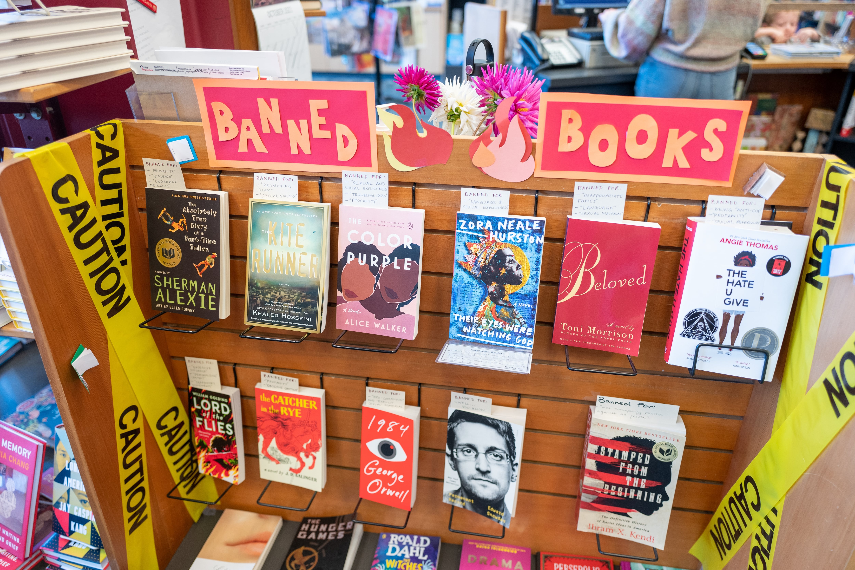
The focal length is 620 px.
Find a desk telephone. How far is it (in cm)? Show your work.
Position in the image: (547, 51)
Endpoints: (520, 46), (581, 56)
Span in pixels = √((581 - 520)² + (56 - 46)²) = 62 px
True span ≈ 23.1 cm
Distance = focal length × true span / span in pixels = 620 × 23.1 / 62 = 231.0 cm
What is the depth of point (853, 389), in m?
0.727
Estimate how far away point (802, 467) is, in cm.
80.6
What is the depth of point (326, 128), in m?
0.879
